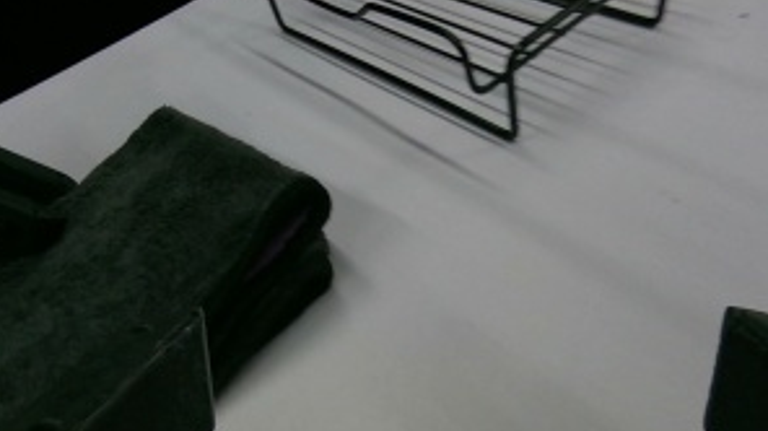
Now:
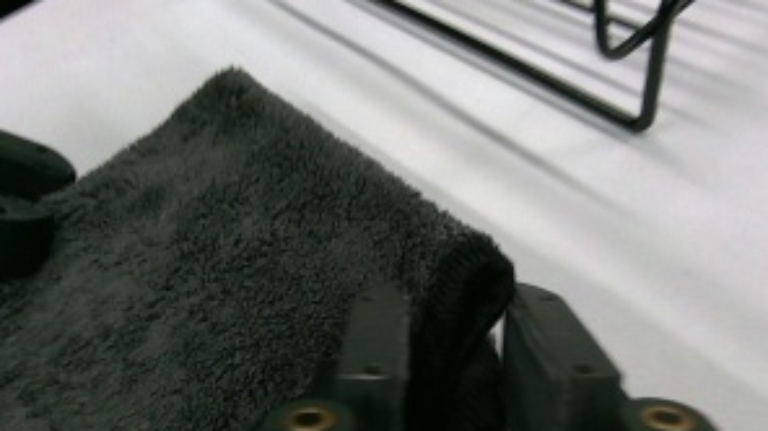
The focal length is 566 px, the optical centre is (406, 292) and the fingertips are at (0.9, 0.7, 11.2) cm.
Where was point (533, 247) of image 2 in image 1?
[439, 210]
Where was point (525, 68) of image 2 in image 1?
[438, 101]
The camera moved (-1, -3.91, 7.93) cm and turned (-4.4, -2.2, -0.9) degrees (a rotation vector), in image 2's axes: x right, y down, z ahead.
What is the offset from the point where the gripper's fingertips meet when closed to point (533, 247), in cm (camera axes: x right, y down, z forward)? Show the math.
Same point in image 1: (439, 210)
Lens distortion: small
With the camera's turn undone = (439, 210) rotated by (4.4, 2.2, 0.9) degrees = (463, 165)
Shift in y = 165 - 247 = -82 px
Pixels from centre = 165 - 292 = -127 px
Depth = (focal length * move down - pixels from centre * move ahead) / shift = (566 * (-3.91) - (-127) * 7.93) / (-82) = (-2213.06 - (-1007.11)) / (-82) = -1205.95 / (-82) = 14.7 cm
Right of the camera = (x - centre x) * depth / focal length = (533 - 406) * 14.7 / 566 = 3.3 cm
Down from the camera = (y - centre y) * depth / focal length = (247 - 292) * 14.7 / 566 = -1.2 cm
From the fingertips = (right, down, depth) - fingertips = (3.3, -1.2, 14.7) - (0.9, 0.7, 11.2) = (2.4, -1.9, 3.5) cm
If I closed now, would that point be between the fingertips? no
